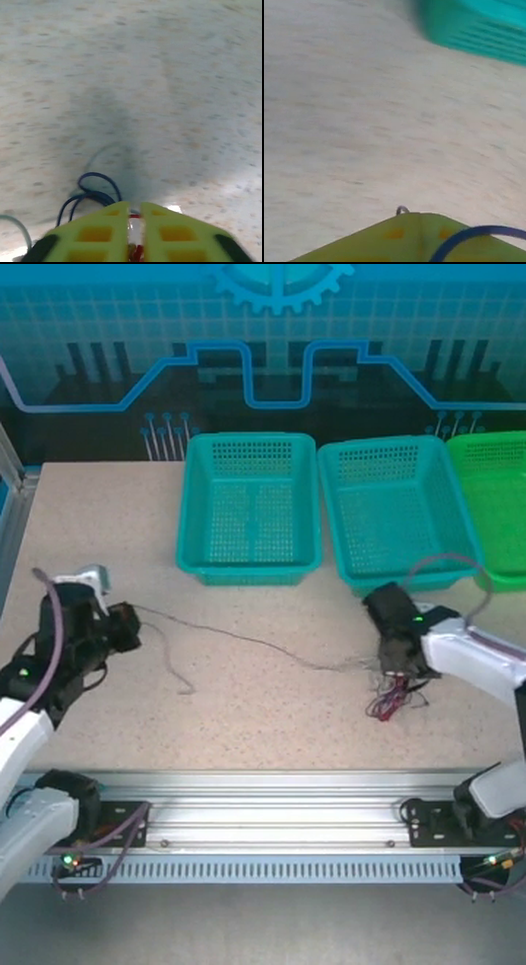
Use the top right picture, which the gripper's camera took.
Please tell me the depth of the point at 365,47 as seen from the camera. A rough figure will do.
~12 inches
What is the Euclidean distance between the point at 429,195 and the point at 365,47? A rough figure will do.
~5 inches
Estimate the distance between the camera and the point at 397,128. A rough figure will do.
~11 inches
